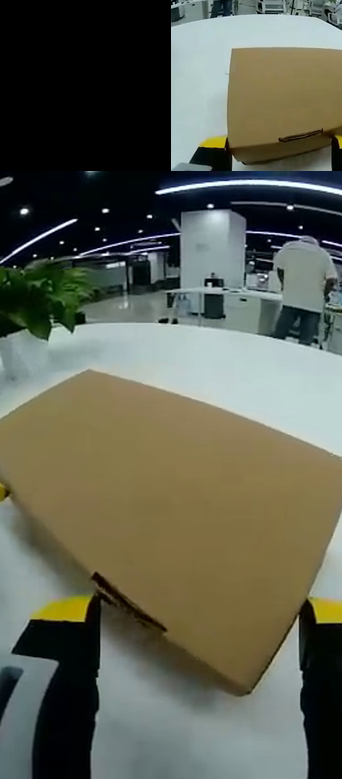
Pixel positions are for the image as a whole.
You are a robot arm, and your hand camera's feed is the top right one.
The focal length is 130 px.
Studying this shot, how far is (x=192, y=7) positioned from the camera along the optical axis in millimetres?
2190

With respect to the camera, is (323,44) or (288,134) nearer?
(288,134)

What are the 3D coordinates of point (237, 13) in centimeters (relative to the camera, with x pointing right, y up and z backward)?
(-49.3, 161.2, -261.2)

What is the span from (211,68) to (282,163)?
0.266 metres

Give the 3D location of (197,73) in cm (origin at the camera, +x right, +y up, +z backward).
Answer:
(-14.9, 2.8, -30.4)

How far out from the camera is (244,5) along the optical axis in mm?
2496

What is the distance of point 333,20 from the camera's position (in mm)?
2626

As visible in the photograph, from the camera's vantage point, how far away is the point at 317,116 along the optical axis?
108 mm

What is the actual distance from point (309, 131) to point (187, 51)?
43.9 cm

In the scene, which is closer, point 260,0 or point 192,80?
point 192,80

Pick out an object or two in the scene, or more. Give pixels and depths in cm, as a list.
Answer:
- shoe box (306,97): 12.5 cm

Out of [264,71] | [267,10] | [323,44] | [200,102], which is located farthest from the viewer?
[267,10]

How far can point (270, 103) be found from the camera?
120mm

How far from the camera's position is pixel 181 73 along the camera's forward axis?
1.006 feet

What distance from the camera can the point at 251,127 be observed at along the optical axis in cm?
10.2

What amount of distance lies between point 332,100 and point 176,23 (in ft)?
14.974

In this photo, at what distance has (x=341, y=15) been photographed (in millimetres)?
2436

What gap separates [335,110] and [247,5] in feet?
9.821
